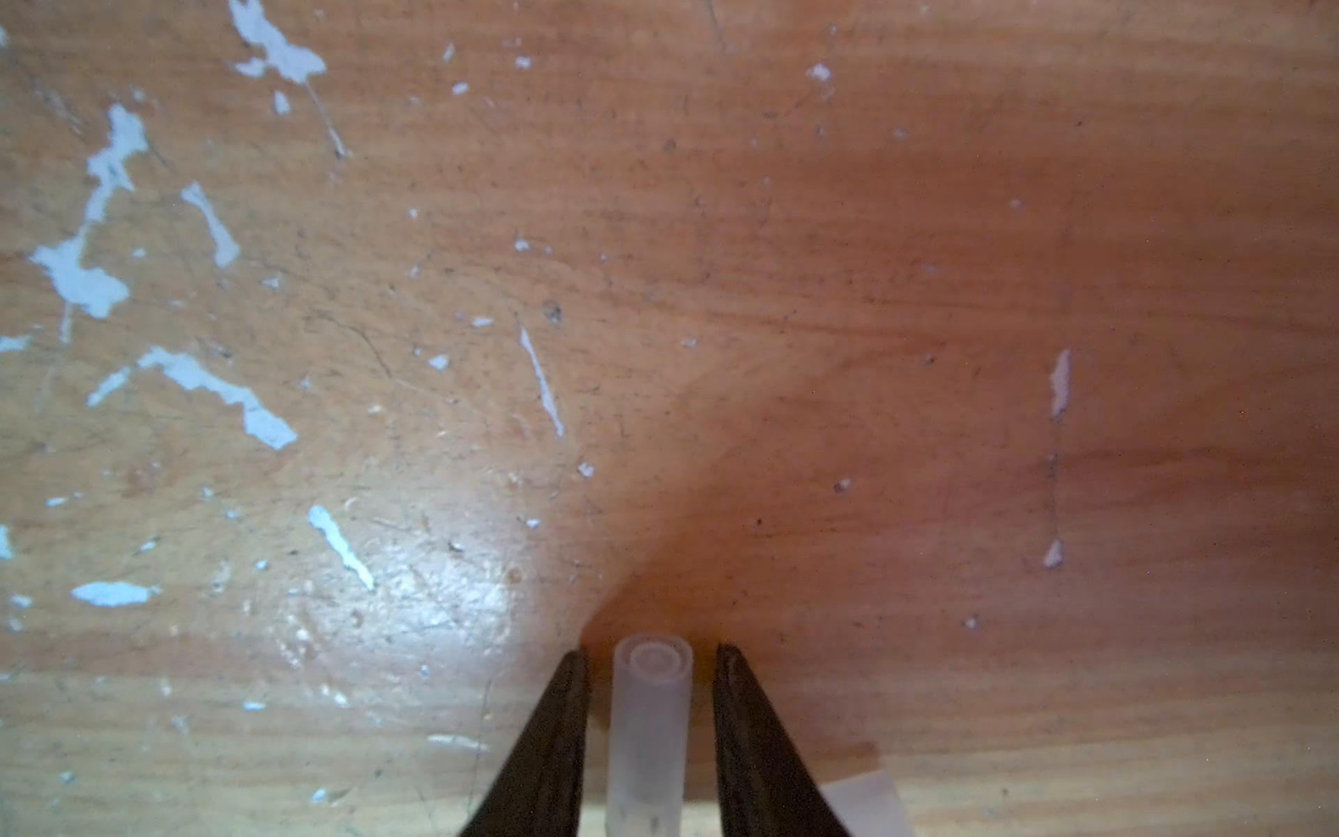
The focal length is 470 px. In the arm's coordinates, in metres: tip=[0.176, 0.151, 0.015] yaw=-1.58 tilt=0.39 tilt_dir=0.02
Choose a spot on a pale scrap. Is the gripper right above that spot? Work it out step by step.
Pale scrap: pixel (865, 801)
Spot straight below the gripper: (649, 673)
Gap right in the image: about 0.045 m
Gap up in the image: about -0.029 m
Image right, in the arm's axes = (cos(yaw), sin(yaw)) = (cos(-1.58), sin(-1.58)) = (-0.009, -1.000)
Image up, in the arm's axes = (-sin(yaw), cos(yaw)) = (1.000, -0.009)
Move = gap right * image right + gap up * image up = 0.045 * (-0.009, -1.000) + (-0.029) * (1.000, -0.009) = (-0.029, -0.045) m
Goal = tip + move = (0.176, 0.151) + (-0.029, -0.045) = (0.147, 0.106) m
Length of the move = sqrt((-0.029)^2 + (-0.045)^2) = 0.054 m
Lined up (within 0.02 m)? 0.054 >= 0.02, so no
